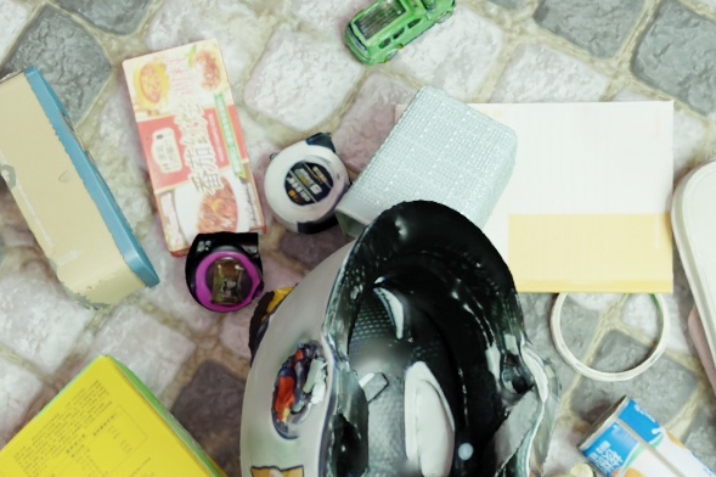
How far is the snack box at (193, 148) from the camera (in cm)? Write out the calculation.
Edges: (168, 48), (215, 233)
Physical size: about 14.3 cm
Apparent size = sqrt((215 - 168)^2 + (233 - 48)^2) = 191 px
Focal length: about 1120 px
Distance = focal length * physical size / apparent size = 1120 * 14.3 / 191 = 83.9 cm
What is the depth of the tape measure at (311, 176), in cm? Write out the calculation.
Edges: (316, 133), (316, 233)
Physical size: about 7.4 cm
Apparent size = 233 - 133 = 100 px
Distance = focal length * physical size / apparent size = 1120 * 7.4 / 100 = 82.9 cm
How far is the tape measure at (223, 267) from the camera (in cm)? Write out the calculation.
Edges: (223, 231), (223, 312)
Physical size: about 5.9 cm
Apparent size = 312 - 231 = 81 px
Distance = focal length * physical size / apparent size = 1120 * 5.9 / 81 = 81.6 cm
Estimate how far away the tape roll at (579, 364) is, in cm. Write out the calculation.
Edges: (549, 329), (670, 329)
Physical size: about 8.9 cm
Apparent size = 670 - 549 = 121 px
Distance = focal length * physical size / apparent size = 1120 * 8.9 / 121 = 82.4 cm
